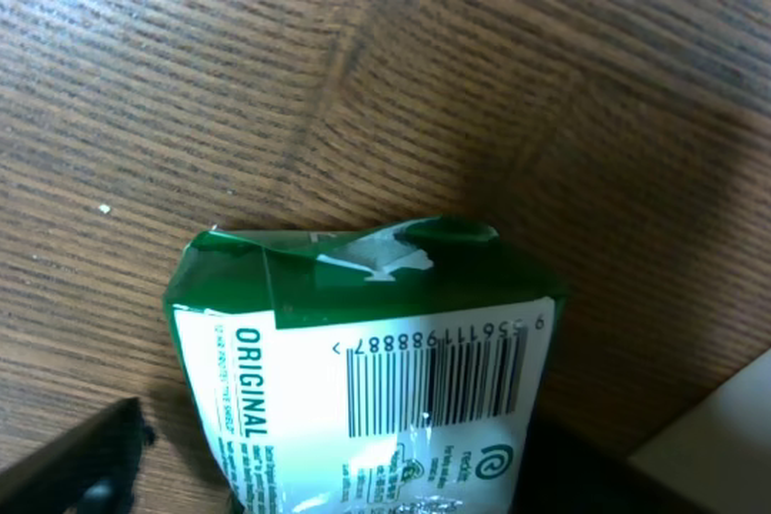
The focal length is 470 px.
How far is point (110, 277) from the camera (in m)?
0.089
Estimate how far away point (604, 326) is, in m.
0.099
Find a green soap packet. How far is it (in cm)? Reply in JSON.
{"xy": [361, 337], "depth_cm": 6.0}
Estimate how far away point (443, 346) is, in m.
0.062
